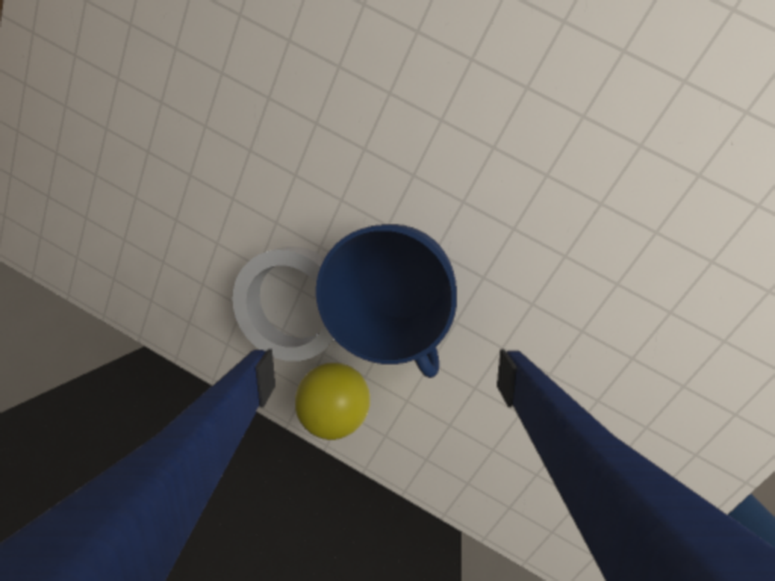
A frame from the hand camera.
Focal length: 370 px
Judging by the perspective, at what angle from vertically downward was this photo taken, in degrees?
17
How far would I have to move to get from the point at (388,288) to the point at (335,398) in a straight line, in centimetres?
10
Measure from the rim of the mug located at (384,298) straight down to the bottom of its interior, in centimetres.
7
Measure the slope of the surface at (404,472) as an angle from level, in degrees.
0
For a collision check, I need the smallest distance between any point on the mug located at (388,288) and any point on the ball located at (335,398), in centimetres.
4
